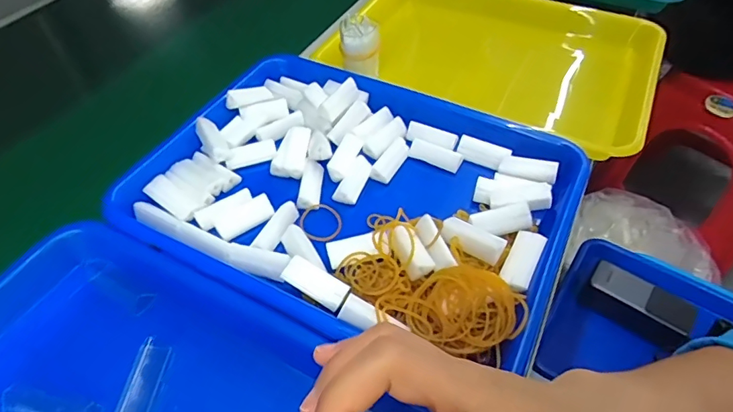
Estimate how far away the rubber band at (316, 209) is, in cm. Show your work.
Edges: (298, 223), (342, 223)
Actual span: about 3.5 cm
Span in the image = 342 - 298 = 44 px
Focal length: about 480 px
Distance from the camera = focal length * actual span / span in the image = 480 * 3.5 / 44 = 38.2 cm
